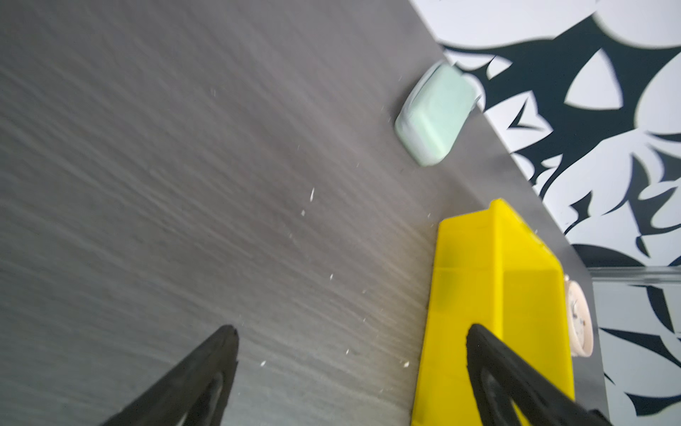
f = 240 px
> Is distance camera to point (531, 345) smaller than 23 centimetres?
No.
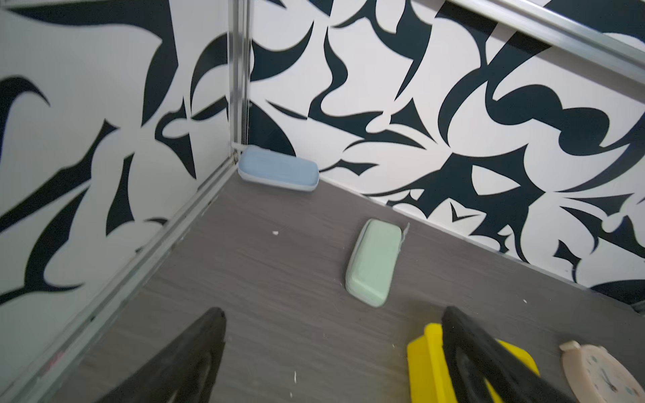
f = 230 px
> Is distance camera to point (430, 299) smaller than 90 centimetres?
Yes.
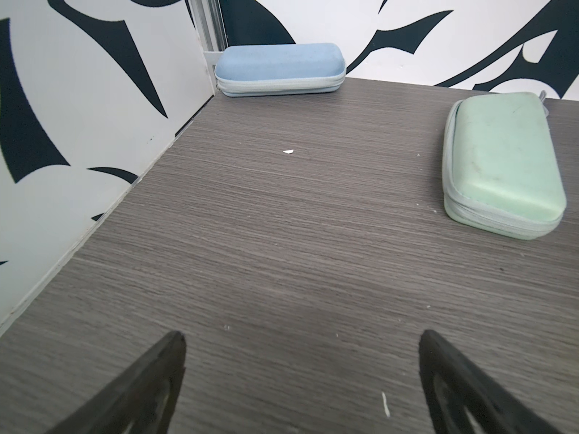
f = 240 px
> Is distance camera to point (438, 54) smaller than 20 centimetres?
No.
